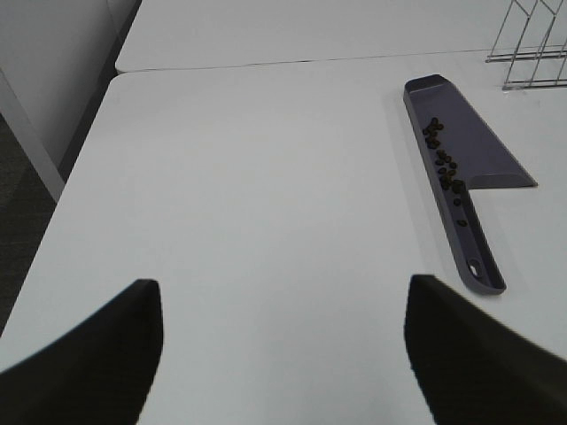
Q: How far back from the lens is point (487, 42)?
A: I'd estimate 68.5 centimetres.
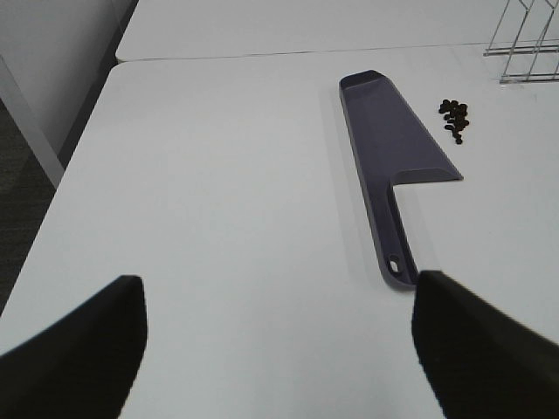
Q: How far back from the lens is point (437, 303)?
A: I'd estimate 10.5 centimetres.
